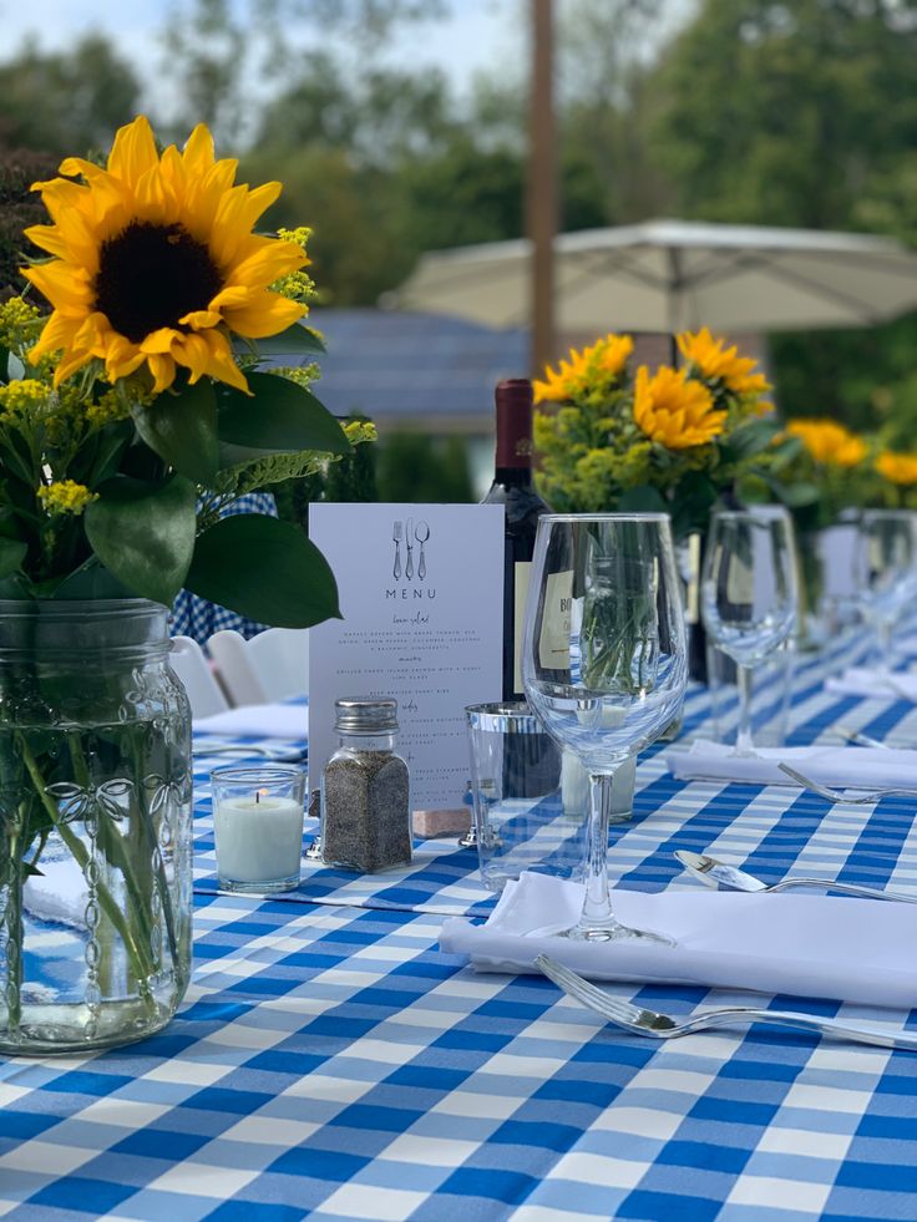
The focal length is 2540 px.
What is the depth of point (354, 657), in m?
1.575
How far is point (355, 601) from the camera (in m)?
1.571
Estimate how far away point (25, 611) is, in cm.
120.9
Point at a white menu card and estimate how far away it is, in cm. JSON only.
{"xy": [409, 630], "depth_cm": 159.5}
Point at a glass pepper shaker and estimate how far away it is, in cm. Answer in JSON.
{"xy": [365, 790], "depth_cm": 151.0}
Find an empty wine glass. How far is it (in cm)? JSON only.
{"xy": [604, 659], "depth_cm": 128.8}
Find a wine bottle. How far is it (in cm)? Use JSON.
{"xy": [516, 517], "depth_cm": 170.2}
